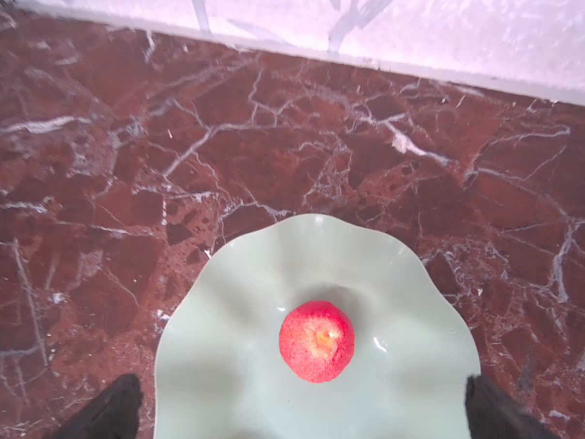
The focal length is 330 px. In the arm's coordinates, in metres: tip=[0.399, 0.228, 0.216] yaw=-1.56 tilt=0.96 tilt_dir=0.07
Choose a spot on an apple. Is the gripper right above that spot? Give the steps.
Apple: pixel (318, 337)
Spot straight below the gripper: (316, 389)
Gap right in the image ≈ 0.004 m
Gap up in the image ≈ 0.033 m
Image right, in the arm's axes = (cos(yaw), sin(yaw)) = (cos(-1.56), sin(-1.56)) = (0.011, -1.000)
Image up, in the arm's axes = (-sin(yaw), cos(yaw)) = (1.000, 0.011)
Move = gap right × image right + gap up × image up = 0.004 × (0.011, -1.000) + 0.033 × (1.000, 0.011) = (0.033, -0.004) m
Goal = tip + move = (0.399, 0.228) + (0.033, -0.004) = (0.432, 0.224) m
Length of the move = √(0.033² + (-0.004)²) = 0.033 m
Lined up (within 0.02 m)? 0.033 ≥ 0.02, so no
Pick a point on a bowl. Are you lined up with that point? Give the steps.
Bowl: pixel (253, 429)
Spot straight below the gripper: (316, 389)
Gap right in the image ≈ -0.051 m
Gap up in the image ≈ -0.025 m
Image right, in the arm's axes = (cos(yaw), sin(yaw)) = (cos(-1.56), sin(-1.56)) = (0.011, -1.000)
Image up, in the arm's axes = (-sin(yaw), cos(yaw)) = (1.000, 0.011)
Move = gap right × image right + gap up × image up = -0.051 × (0.011, -1.000) + (-0.025) × (1.000, 0.011) = (-0.026, 0.051) m
Goal = tip + move = (0.399, 0.228) + (-0.026, 0.051) = (0.373, 0.279) m
Length of the move = √((-0.026)² + 0.051²) = 0.057 m
Lined up (within 0.02 m)? 0.057 ≥ 0.02, so no
